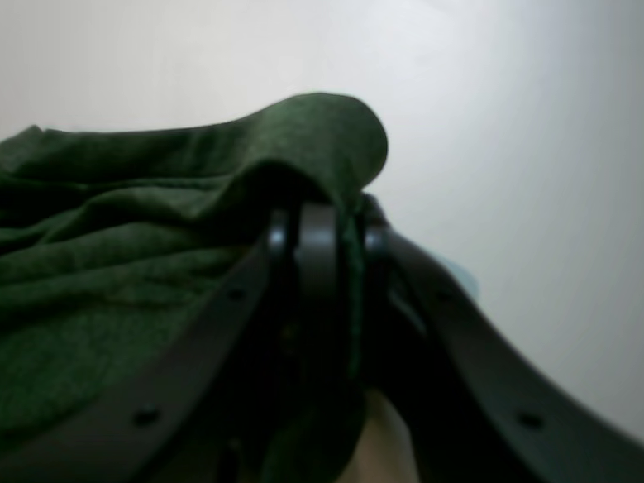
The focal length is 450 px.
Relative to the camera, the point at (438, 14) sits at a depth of 15.2 centimetres.
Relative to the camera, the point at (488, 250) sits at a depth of 13.0 centimetres.
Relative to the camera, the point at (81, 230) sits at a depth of 14.5 centimetres.
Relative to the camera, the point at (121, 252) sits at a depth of 13.8 centimetres.
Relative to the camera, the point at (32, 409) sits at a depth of 12.8 centimetres.
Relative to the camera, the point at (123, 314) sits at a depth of 13.3 centimetres.
